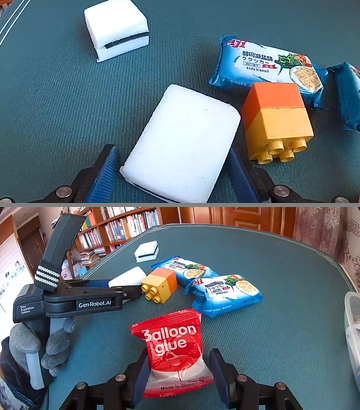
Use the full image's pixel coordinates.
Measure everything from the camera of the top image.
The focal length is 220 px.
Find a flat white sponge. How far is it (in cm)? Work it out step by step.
Location: (182, 147)
Endpoints: (145, 127), (223, 166)
Size in the image = sqrt((223 - 145)^2 + (166 - 127)^2) = 87 px
True size ≈ 4.4 cm
Distance from the camera = focal length * true size / size in the image = 220 * 4.4 / 87 = 11.1 cm
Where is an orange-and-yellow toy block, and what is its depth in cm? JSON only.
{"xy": [278, 122], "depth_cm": 11.0}
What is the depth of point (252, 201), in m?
0.074
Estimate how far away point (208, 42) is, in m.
0.196
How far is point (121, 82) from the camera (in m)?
0.165
